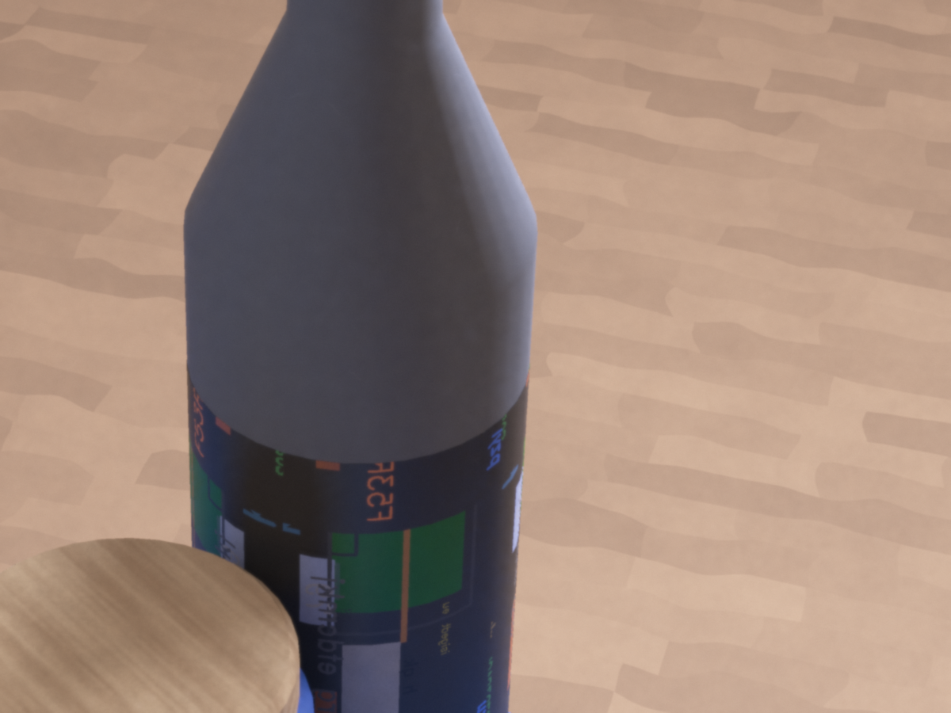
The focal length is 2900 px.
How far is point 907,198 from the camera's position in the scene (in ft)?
7.827

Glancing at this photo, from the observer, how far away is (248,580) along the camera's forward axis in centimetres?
62.9

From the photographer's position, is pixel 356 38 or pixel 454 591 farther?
pixel 454 591

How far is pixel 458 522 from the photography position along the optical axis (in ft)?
2.078

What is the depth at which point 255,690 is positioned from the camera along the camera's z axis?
60.2 centimetres

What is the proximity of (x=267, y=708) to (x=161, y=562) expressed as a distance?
0.051 m

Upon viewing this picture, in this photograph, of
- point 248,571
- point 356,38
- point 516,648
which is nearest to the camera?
point 356,38

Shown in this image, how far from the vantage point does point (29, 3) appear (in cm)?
258.1

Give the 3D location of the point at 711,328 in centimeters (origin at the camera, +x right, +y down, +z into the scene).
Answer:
(18.2, -2.2, 223.2)

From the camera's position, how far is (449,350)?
0.602 m

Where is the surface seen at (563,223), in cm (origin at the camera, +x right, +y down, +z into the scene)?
(7.1, -10.8, 233.8)

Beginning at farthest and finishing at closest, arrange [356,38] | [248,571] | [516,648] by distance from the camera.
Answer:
[516,648], [248,571], [356,38]

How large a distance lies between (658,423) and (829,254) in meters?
0.269

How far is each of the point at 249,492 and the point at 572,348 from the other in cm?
158.2

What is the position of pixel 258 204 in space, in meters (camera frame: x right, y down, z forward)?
(-0.044, -0.031, 0.593)

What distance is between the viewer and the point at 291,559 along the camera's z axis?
2.076 ft

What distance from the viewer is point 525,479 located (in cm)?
207.7

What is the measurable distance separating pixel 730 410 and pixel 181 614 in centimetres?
155.2

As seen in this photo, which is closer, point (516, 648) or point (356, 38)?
point (356, 38)

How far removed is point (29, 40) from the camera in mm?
2531

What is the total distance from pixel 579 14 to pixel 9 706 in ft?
6.730

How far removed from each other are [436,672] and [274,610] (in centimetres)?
5.2
